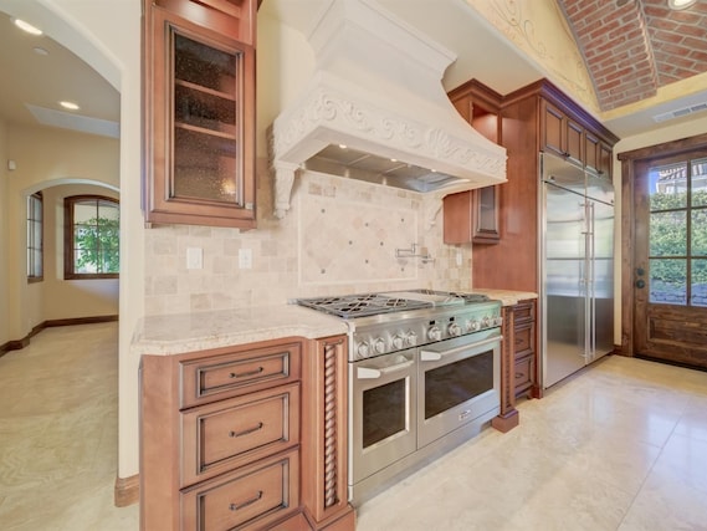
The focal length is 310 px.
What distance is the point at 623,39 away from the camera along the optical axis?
8.70 feet

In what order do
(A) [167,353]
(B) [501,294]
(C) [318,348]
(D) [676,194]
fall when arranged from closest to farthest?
1. (A) [167,353]
2. (C) [318,348]
3. (B) [501,294]
4. (D) [676,194]

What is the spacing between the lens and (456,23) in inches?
78.0

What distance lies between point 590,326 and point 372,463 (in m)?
2.88

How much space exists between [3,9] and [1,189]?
363 centimetres

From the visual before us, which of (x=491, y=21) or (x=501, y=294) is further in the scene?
(x=501, y=294)

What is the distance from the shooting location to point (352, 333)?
1387 mm

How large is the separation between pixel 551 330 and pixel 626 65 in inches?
102

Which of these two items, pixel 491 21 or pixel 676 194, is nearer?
pixel 491 21

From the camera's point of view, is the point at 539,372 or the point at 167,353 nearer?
the point at 167,353

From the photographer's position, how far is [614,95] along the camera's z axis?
308cm

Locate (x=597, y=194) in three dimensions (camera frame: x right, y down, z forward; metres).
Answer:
(2.59, -0.75, 3.19)

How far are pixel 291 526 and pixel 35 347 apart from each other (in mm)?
5080

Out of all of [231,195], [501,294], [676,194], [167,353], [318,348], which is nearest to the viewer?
[167,353]

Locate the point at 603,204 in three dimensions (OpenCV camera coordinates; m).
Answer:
(2.74, -0.67, 3.29)

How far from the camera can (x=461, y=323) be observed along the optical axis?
186 centimetres

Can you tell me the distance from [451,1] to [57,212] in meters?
7.40

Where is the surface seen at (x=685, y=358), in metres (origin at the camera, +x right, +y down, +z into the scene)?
(3.73, 1.04, 3.32)

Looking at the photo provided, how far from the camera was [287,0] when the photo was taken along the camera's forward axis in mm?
1874

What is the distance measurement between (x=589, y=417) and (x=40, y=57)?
5265mm

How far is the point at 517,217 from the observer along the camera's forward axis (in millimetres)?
2733

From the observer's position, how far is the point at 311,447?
1.33 m

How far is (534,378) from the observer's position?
2625mm
